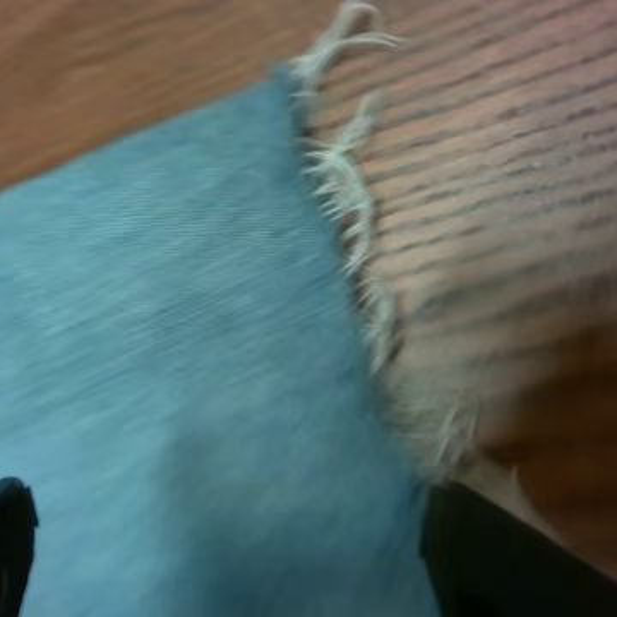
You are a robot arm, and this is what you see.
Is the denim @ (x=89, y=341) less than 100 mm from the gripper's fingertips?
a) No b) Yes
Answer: b
